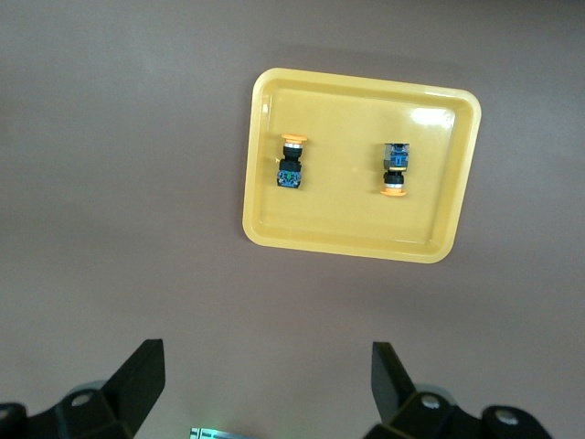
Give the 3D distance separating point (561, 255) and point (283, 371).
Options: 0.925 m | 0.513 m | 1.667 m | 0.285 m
0.513 m
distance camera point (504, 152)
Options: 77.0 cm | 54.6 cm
54.6 cm
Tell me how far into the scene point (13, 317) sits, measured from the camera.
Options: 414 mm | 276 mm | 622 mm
622 mm
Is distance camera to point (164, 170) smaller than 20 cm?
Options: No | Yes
No
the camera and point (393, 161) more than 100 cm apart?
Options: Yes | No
No
